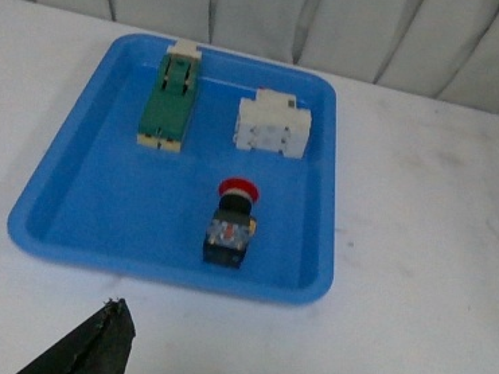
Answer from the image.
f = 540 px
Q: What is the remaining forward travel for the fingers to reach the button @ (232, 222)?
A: Approximately 30.7 centimetres
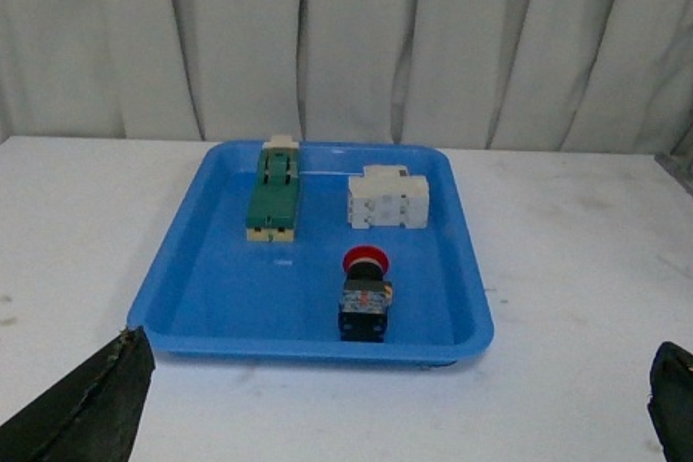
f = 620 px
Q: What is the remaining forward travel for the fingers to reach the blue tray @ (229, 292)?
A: Approximately 33.5 centimetres
